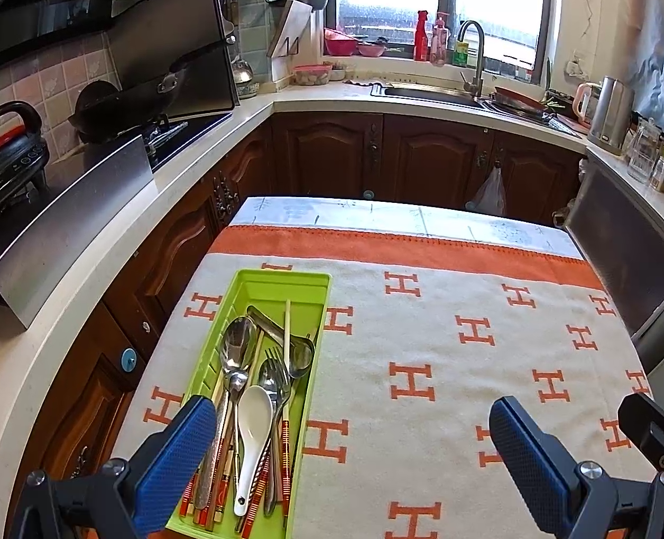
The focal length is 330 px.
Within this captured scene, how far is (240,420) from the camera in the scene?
0.904 feet

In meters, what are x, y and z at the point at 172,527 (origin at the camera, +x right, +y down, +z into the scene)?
(-0.127, 0.190, 0.167)

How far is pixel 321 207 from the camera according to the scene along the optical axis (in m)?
0.587

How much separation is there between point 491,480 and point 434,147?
95.9cm

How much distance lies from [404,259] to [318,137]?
687mm

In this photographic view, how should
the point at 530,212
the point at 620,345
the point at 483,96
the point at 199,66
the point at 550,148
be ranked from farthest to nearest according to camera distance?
the point at 483,96 → the point at 530,212 → the point at 550,148 → the point at 199,66 → the point at 620,345

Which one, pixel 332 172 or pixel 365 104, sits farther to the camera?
pixel 332 172

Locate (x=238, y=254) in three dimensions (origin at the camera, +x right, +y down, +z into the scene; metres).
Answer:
(-0.142, -0.025, 0.481)

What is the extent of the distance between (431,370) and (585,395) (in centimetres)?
20.6

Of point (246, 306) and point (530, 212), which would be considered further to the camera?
point (530, 212)

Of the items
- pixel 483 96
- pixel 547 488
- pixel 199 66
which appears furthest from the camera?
pixel 483 96

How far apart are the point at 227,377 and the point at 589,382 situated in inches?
16.94

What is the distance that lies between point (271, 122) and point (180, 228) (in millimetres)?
573

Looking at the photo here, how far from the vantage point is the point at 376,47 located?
3.998 feet

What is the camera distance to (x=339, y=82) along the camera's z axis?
122.6 cm

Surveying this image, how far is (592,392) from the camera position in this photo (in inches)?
11.10

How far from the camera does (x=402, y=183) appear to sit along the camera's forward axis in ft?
3.477

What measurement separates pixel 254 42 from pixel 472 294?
1106 millimetres

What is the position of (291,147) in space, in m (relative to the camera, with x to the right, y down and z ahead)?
(-0.136, -0.408, 1.030)

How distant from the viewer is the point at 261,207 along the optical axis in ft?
1.952

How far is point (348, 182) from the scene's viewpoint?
108.5 cm

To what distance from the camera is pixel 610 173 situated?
68.4 cm

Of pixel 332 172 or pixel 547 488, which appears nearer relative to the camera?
pixel 547 488
